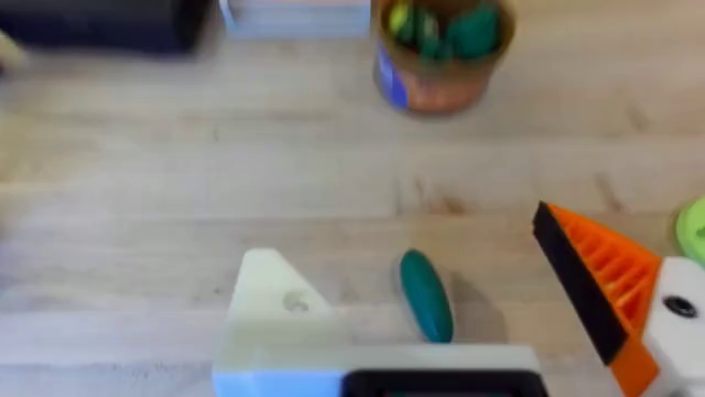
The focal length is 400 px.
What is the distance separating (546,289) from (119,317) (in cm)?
40.8

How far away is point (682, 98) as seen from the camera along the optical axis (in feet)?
1.570

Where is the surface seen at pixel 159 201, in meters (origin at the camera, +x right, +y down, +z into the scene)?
(-0.201, -0.001, 0.424)

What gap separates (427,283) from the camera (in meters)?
0.360

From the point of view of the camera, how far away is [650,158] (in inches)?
17.49

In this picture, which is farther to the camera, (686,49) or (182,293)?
(686,49)

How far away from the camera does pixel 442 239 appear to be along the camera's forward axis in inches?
15.99

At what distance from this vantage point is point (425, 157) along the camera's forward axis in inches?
17.53

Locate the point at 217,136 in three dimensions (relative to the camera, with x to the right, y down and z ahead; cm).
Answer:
(-15.0, -7.6, 45.7)

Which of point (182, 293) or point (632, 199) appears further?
point (632, 199)

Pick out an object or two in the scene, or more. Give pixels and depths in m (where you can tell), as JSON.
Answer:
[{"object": "bucket", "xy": [442, 55], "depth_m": 0.395}, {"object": "bare white holder", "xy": [270, 300]}, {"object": "teal vegetable", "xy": [425, 292], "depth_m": 0.357}]

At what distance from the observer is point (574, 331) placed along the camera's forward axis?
372 mm

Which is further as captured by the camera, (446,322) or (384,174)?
(384,174)

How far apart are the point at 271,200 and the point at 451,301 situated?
20.8 cm

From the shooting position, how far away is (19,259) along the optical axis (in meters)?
0.400

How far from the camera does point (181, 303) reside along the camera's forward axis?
0.383 metres

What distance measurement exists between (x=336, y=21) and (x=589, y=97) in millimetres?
326

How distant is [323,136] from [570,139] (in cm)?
28.0
